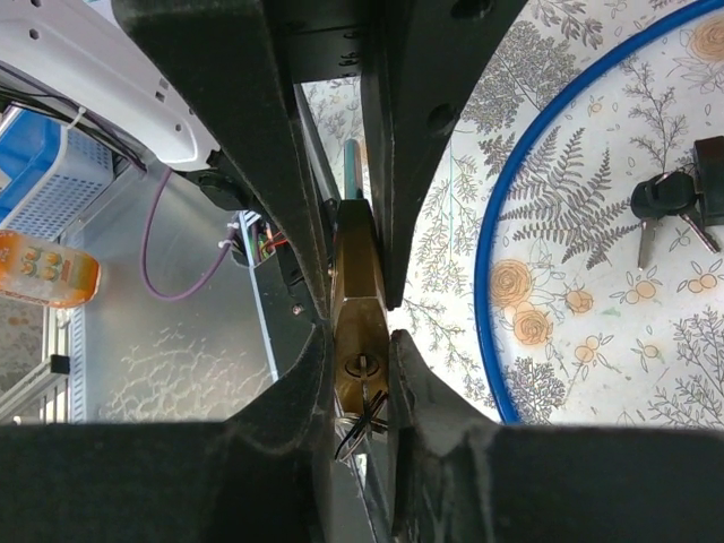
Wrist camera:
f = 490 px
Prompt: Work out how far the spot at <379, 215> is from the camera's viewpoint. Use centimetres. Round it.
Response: About 15 cm.

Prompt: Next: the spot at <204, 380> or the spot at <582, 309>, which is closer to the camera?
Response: The spot at <582, 309>.

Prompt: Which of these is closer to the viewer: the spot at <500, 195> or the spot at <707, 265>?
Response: The spot at <707, 265>.

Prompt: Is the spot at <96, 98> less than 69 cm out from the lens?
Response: Yep.

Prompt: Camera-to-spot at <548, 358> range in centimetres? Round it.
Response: About 36 cm.

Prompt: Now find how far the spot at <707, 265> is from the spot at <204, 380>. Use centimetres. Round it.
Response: About 49 cm.

